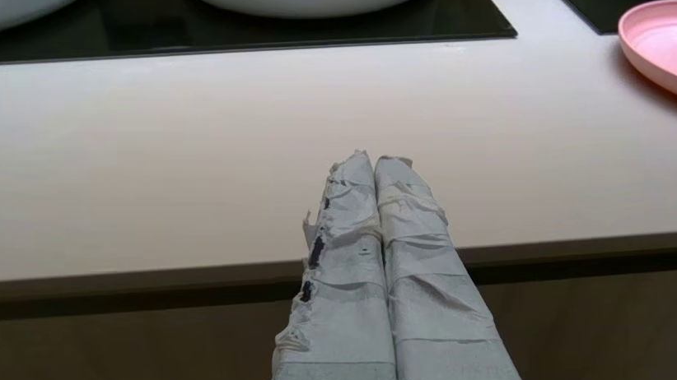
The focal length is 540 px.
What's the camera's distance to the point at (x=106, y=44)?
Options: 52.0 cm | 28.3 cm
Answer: 52.0 cm
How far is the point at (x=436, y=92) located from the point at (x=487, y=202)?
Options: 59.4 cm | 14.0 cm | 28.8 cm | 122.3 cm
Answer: 14.0 cm
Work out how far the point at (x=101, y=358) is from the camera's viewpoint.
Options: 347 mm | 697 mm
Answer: 347 mm
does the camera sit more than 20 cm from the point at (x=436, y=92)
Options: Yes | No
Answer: Yes
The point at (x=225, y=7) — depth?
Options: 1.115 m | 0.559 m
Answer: 0.559 m
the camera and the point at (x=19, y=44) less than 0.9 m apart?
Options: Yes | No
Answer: Yes
